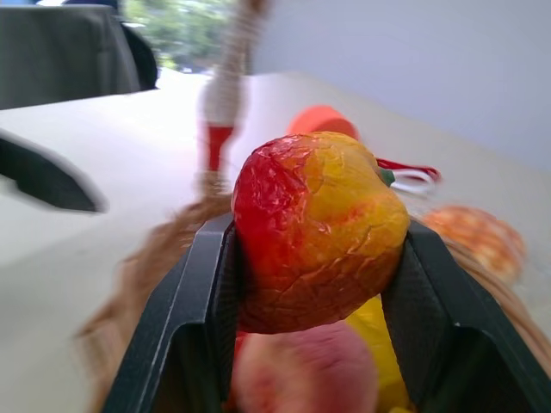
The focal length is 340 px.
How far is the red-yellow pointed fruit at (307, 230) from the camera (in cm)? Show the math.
Actual size ≈ 3.9 cm
Edges: (237, 234), (408, 226)
Size in pixels = sqrt((408 - 237)^2 + (234 - 226)^2) = 171 px
Depth = focal length * actual size / size in pixels = 340 * 3.9 / 171 = 7.8 cm
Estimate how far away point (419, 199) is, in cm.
44.7
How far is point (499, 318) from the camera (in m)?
0.06
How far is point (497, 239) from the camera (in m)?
0.32
